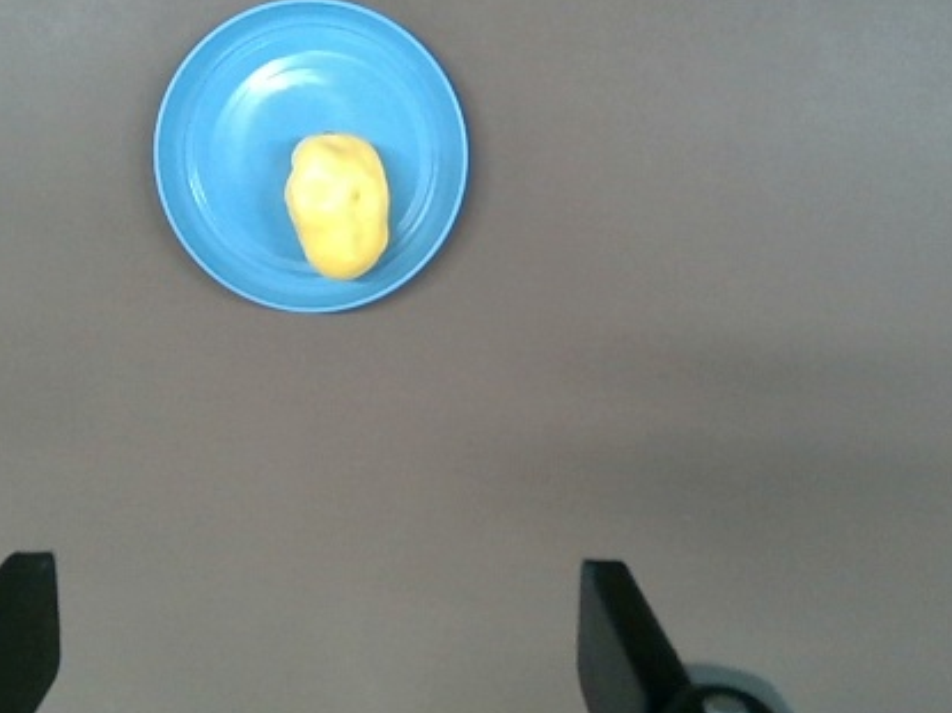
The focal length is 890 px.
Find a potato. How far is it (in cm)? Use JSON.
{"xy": [336, 205], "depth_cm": 53.6}
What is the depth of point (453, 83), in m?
0.580
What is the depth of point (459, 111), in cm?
56.2
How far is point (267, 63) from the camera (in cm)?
57.3
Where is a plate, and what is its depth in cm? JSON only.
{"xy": [230, 138], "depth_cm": 58.2}
